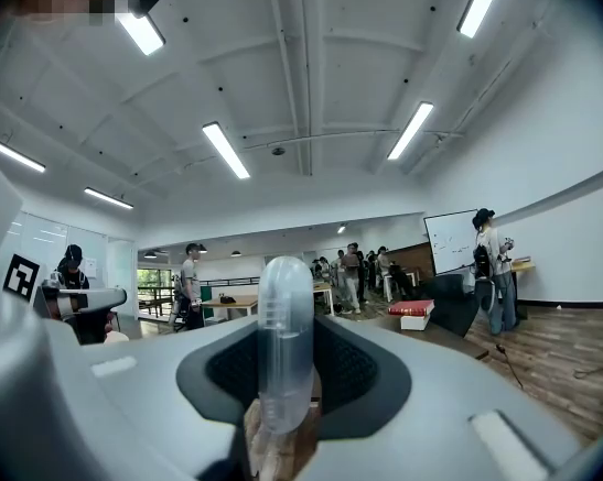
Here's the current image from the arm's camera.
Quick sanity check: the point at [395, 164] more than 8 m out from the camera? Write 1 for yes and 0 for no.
0
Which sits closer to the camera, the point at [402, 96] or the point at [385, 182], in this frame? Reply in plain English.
The point at [402, 96] is nearer the lens.
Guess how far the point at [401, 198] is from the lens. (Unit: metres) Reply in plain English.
About 3.57 m.
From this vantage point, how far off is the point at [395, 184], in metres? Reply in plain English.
Roughly 3.63 m from the viewpoint.
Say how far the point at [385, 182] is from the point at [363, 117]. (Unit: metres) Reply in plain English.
Estimated: 1.82 m.
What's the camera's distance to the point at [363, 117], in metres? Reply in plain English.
2.28 m or so.
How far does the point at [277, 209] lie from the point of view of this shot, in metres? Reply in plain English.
It's about 3.74 m away.
